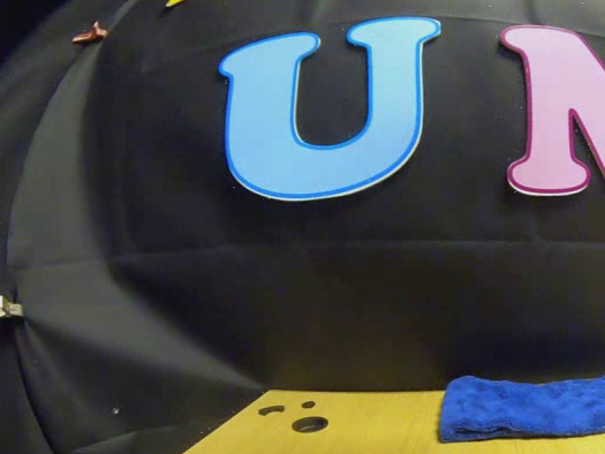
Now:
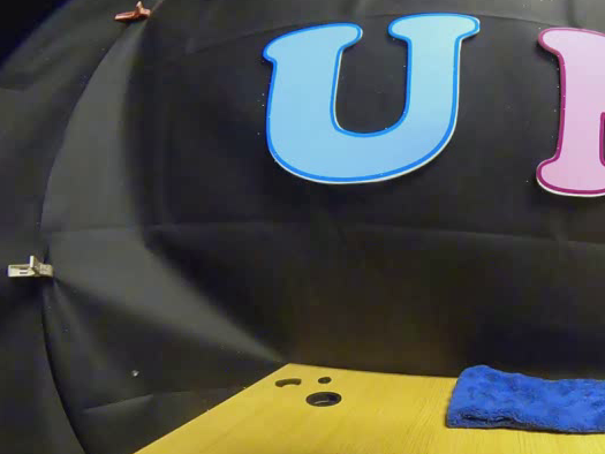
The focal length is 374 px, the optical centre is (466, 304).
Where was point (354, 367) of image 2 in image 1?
[337, 388]
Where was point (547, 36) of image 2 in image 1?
[510, 34]
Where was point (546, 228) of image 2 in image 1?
[521, 231]
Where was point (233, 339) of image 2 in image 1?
[210, 369]
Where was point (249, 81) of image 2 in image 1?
[206, 98]
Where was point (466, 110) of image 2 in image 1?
[431, 114]
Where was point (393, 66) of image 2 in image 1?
[354, 74]
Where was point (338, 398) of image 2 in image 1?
[324, 422]
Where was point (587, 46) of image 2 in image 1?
[550, 43]
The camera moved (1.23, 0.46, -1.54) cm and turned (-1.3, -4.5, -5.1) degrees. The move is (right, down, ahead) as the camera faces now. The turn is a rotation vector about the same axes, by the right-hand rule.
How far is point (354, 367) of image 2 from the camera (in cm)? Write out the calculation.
Match in image 1: (337, 388)
Lens distortion: too large to triangulate
Depth ≈ 64.4 cm
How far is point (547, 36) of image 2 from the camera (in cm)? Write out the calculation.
Match in image 1: (510, 34)
Lens distortion: too large to triangulate
Depth ≈ 40.3 cm
